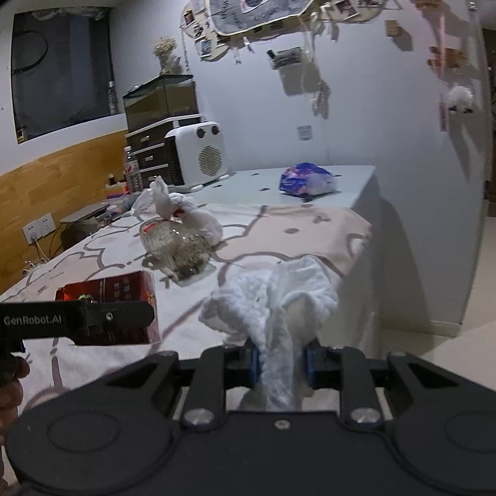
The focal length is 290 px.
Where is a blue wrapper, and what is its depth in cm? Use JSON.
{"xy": [305, 179], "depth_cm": 63.5}
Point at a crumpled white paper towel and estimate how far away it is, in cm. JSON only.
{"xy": [275, 305], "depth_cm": 11.7}
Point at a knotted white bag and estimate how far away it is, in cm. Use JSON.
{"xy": [195, 218], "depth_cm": 43.8}
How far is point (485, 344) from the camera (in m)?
1.03
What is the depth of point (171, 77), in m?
0.94
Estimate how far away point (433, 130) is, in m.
0.79
